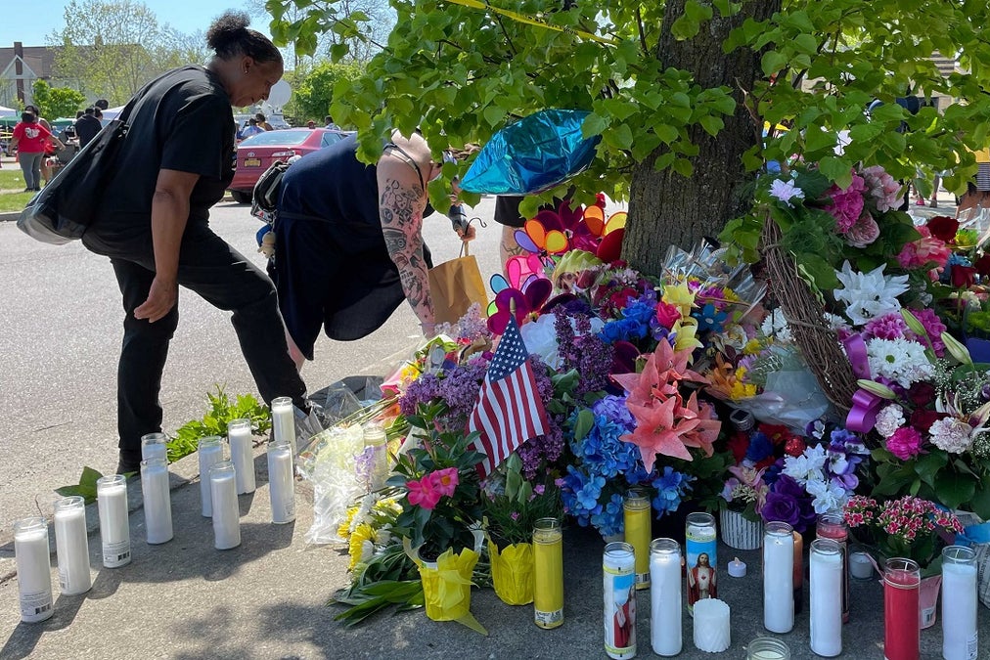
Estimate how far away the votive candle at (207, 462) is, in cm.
339.6
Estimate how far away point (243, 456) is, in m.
3.550
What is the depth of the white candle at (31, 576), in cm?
263.1
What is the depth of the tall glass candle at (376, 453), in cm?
320.5
